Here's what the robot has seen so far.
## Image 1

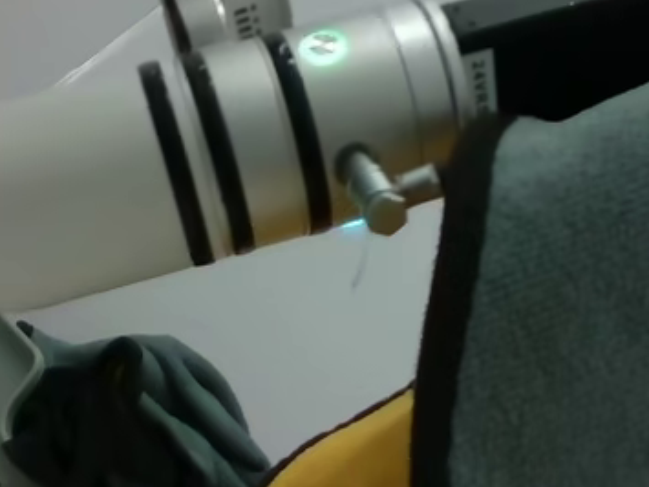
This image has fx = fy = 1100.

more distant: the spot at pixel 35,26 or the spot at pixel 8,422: The spot at pixel 35,26
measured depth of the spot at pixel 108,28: 0.68 m
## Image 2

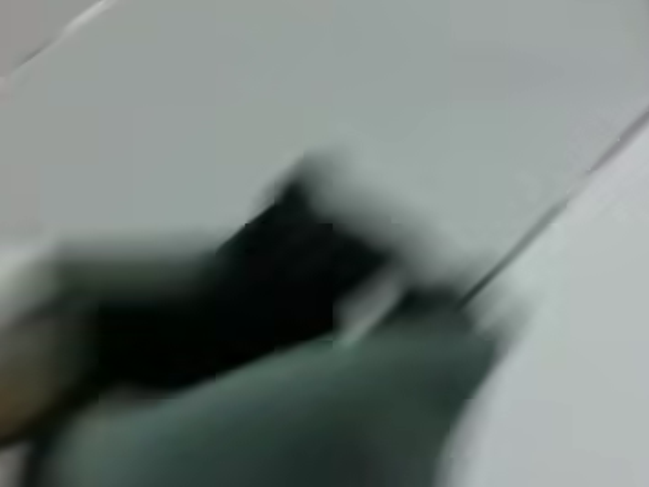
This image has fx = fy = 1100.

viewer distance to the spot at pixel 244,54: 0.80 m
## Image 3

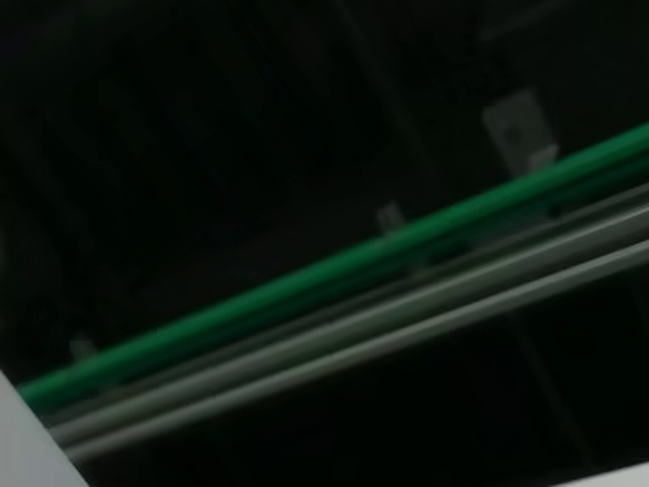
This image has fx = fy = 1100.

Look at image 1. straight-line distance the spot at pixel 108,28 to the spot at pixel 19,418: 0.28 m
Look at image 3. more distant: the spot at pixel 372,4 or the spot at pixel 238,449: The spot at pixel 238,449
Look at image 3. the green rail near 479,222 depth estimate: 2.11 m
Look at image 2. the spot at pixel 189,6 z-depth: 0.77 m
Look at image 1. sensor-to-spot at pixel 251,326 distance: 0.77 m
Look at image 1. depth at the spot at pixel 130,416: 0.52 m
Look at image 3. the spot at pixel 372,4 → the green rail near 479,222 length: 0.45 m
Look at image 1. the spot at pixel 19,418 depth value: 0.50 m
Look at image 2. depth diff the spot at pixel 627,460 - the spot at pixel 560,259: -0.21 m
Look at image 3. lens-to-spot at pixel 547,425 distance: 2.19 m
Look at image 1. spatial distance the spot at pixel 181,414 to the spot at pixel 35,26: 0.24 m
